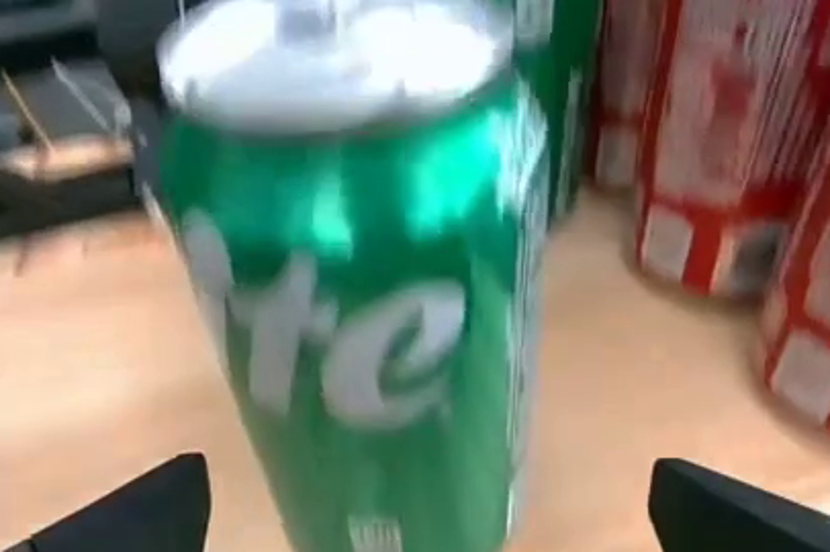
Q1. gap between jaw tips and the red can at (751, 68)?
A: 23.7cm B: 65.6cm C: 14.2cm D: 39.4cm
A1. C

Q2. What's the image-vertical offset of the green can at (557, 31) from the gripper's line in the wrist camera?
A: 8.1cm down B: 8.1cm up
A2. B

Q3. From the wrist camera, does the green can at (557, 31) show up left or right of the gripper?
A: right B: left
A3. A

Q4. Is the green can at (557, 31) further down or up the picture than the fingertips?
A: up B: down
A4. A

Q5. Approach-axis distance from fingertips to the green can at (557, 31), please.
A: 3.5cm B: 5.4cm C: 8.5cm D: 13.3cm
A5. D

